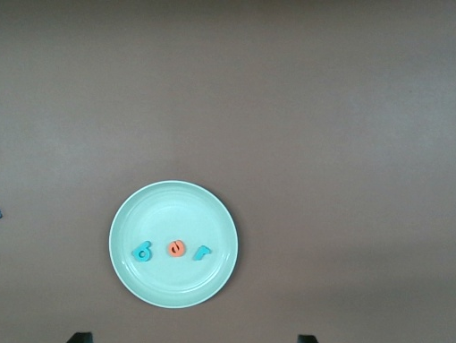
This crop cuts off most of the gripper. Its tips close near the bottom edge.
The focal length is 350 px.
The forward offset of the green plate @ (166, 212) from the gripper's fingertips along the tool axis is 392 mm.
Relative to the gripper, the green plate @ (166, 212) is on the left.
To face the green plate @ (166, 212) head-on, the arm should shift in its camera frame up.
